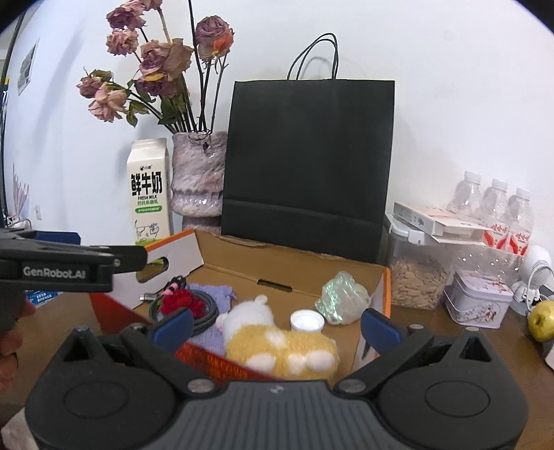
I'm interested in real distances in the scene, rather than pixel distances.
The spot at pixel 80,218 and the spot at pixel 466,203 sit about 1170 millimetres from each other.
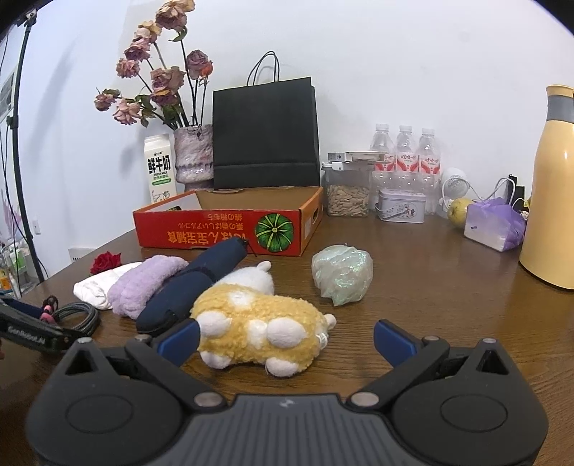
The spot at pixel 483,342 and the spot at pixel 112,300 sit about 305 millimetres from each other.
